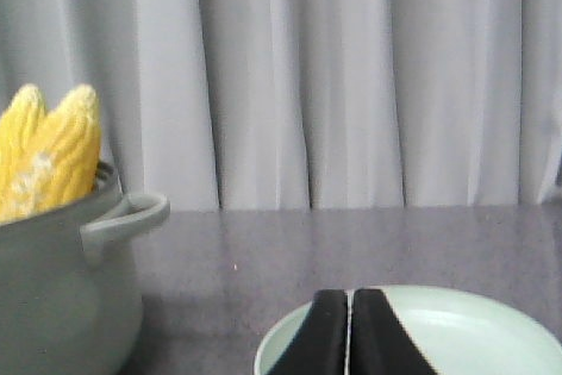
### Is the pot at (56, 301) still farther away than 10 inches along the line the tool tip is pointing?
Nope

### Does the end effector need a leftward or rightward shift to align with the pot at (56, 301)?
left

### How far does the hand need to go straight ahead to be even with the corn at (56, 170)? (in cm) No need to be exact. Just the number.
26

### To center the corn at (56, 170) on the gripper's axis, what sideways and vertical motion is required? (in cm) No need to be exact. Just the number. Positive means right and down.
(-19, 6)

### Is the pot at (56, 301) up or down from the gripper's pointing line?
down

